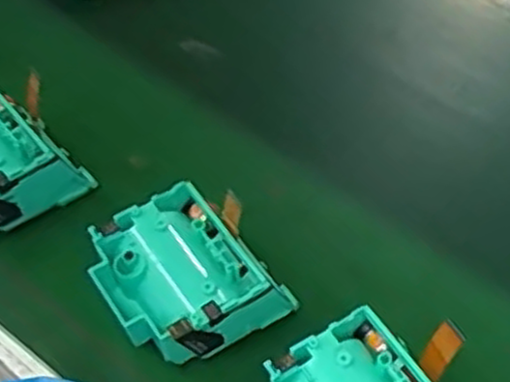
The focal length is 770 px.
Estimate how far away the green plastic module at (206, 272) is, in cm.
37.3
